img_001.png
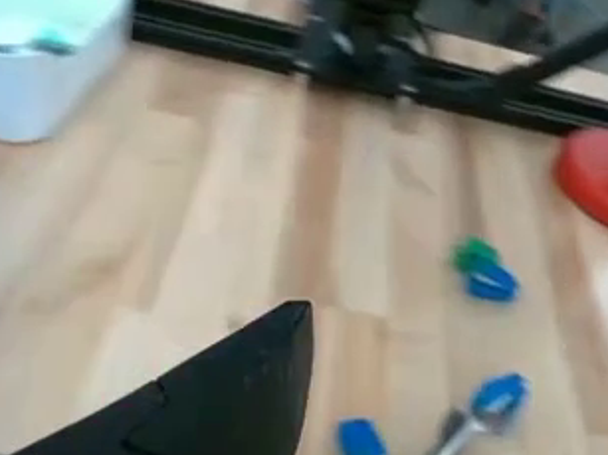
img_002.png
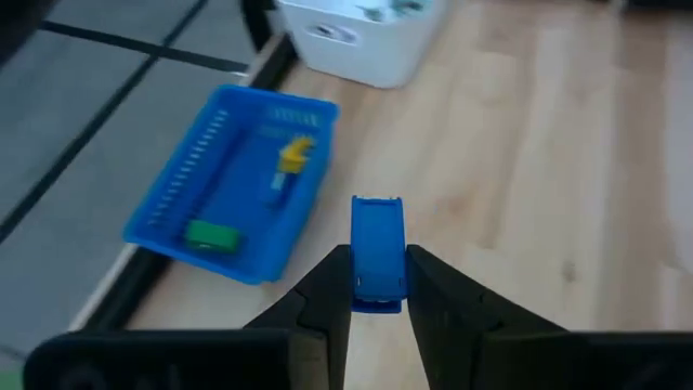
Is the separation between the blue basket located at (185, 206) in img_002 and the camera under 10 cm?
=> No
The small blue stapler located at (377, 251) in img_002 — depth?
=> It's roughly 10.6 cm from the lens.
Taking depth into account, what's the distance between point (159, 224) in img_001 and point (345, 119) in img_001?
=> Best guess: 22.2 cm.
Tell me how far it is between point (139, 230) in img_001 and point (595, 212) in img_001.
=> ~39.9 cm
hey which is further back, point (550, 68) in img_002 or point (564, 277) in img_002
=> Point (550, 68) in img_002, it's more distant.
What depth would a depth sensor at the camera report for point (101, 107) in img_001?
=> Depth: 57.9 cm.
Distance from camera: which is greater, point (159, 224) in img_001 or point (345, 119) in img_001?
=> Point (345, 119) in img_001 is deeper.
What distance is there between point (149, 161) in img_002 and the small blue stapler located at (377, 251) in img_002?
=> The distance is about 161.3 cm.
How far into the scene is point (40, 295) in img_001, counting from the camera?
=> 43.0 cm.
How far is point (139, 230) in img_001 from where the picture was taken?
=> About 48.1 cm.
